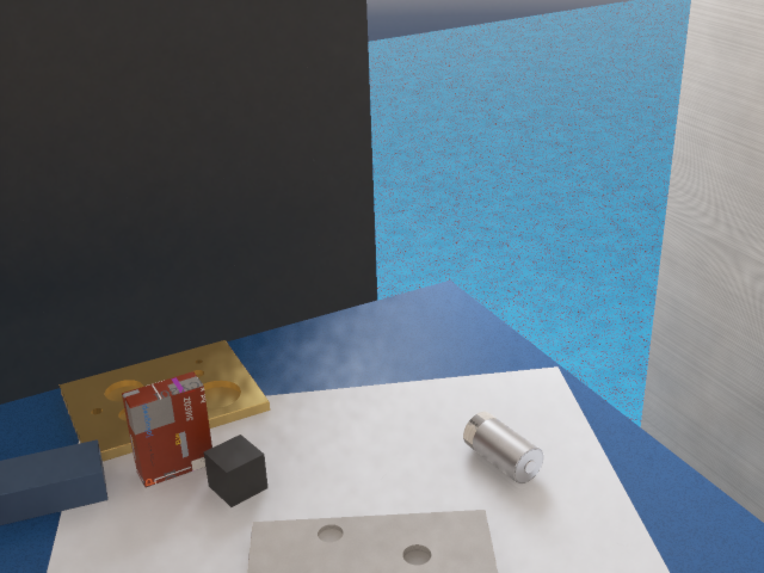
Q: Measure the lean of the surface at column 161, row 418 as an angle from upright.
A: Around 0°.
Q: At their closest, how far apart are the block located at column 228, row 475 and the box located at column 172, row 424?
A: Around 1.7 cm.
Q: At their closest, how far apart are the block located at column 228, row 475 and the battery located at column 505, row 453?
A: Around 13.1 cm.
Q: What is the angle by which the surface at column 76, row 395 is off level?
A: Around 0°.
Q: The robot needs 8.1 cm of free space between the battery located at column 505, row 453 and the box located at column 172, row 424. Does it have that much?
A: Yes.
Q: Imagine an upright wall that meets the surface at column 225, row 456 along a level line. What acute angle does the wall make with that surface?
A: Around 90°.
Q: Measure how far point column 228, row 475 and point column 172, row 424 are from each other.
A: Around 5.2 cm.
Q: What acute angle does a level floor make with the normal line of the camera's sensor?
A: Around 28°.
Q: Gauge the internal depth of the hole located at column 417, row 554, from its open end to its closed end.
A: Around 0.5 cm.
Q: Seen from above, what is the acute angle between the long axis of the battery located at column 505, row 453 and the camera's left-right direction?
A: Around 55°.
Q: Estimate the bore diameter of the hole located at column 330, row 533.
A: Around 1.5 cm.
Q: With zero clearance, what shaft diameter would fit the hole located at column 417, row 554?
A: Around 1.6 cm.
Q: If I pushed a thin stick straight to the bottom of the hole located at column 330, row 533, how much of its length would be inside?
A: Around 0.4 cm.
